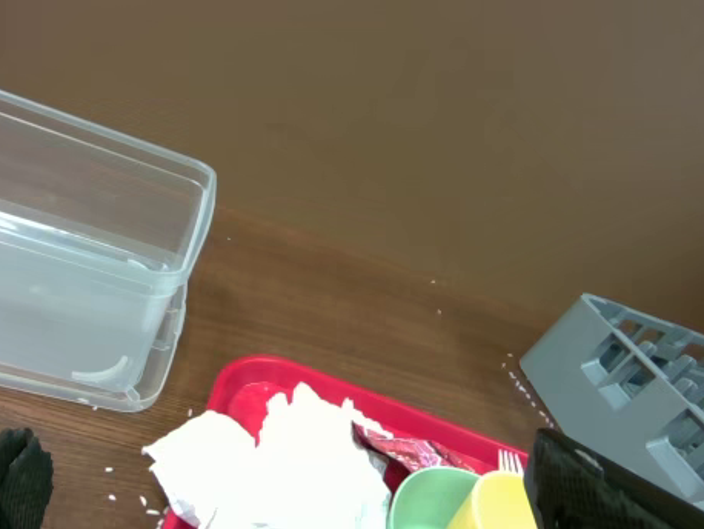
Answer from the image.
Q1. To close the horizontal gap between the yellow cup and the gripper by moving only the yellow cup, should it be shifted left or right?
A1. left

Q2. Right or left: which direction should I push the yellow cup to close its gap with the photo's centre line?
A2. left

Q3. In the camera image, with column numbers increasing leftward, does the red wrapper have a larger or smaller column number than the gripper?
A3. smaller

